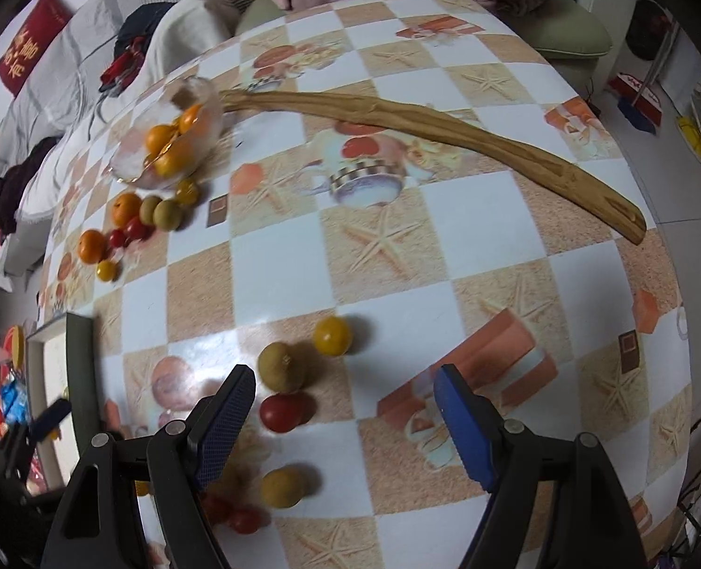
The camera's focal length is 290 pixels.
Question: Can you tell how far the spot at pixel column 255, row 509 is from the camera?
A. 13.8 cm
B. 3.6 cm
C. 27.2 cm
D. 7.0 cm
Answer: A.

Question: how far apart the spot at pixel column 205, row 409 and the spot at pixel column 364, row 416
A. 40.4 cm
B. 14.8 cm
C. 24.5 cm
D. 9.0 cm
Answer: D.

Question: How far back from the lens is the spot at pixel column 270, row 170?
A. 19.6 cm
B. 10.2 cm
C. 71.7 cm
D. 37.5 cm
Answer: A.

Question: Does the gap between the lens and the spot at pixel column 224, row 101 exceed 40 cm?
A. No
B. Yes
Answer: A.

